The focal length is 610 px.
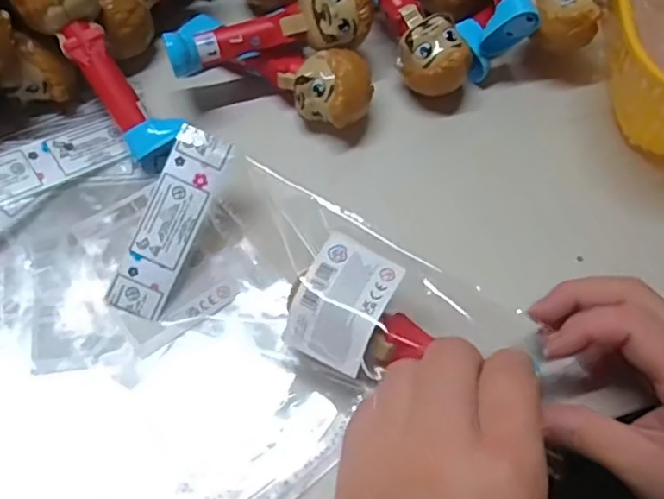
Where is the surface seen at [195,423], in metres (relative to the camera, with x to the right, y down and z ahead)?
(-0.066, 0.084, 0.298)

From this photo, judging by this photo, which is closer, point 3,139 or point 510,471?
point 510,471

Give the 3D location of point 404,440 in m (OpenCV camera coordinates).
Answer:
(0.025, 0.066, 0.212)

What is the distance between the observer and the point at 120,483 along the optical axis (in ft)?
0.928

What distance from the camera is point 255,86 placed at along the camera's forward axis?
388mm

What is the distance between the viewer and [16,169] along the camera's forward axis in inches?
13.15

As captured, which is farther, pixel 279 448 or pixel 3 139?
pixel 3 139

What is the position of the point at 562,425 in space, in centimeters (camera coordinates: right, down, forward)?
(10.2, 7.8, 27.1)

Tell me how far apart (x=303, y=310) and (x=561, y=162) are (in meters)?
0.194

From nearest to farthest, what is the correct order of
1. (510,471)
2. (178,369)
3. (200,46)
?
(510,471) → (178,369) → (200,46)

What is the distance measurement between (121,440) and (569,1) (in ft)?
1.126

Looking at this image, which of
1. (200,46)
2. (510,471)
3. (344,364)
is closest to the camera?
(510,471)

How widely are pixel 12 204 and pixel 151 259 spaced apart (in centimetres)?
8.3

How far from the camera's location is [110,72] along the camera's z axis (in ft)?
1.120

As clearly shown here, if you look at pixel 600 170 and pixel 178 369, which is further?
pixel 600 170

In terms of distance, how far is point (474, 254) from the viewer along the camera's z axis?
35.0cm

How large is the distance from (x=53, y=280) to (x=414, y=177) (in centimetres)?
20.7

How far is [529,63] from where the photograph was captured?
40.6cm

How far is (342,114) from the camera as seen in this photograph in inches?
13.70

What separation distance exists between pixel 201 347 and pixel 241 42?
0.564 ft

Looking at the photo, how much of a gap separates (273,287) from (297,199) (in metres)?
0.051

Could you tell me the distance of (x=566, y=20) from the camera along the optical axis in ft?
1.159

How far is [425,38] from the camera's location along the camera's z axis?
0.356 metres
